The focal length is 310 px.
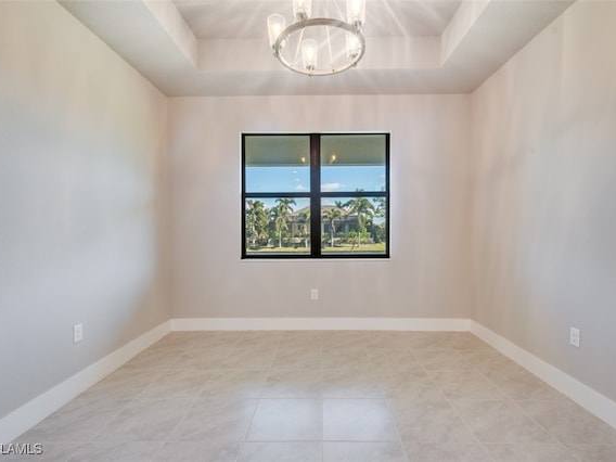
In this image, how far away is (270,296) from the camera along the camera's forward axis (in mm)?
3471

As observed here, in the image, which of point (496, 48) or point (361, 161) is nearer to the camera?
point (496, 48)

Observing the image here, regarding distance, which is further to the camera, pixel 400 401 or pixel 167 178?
pixel 167 178

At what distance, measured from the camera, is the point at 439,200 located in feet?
11.1

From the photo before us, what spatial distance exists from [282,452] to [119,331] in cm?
183

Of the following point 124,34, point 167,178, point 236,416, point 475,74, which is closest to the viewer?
point 236,416

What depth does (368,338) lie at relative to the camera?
3149 mm

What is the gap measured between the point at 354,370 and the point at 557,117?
7.86ft

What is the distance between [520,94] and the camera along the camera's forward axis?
8.35ft

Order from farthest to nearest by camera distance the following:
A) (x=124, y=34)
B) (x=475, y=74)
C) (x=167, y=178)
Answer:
(x=167, y=178) → (x=475, y=74) → (x=124, y=34)

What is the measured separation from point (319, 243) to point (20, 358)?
2566 millimetres

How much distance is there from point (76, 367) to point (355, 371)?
2003 mm

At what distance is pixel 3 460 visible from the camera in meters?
1.56

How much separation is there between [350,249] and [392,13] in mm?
2263

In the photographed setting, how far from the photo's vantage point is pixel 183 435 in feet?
5.65

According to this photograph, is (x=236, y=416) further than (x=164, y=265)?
No

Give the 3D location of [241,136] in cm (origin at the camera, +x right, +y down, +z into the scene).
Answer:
(-75, -107, 348)

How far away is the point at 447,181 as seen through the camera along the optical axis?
3368 millimetres

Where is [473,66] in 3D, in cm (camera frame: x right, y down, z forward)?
(151, -150, 278)

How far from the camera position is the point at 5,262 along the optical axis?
66.9 inches

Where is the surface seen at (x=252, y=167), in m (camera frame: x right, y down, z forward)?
(-0.64, -0.73, 3.59)

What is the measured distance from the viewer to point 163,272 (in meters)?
3.34

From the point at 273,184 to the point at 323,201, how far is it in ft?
2.00
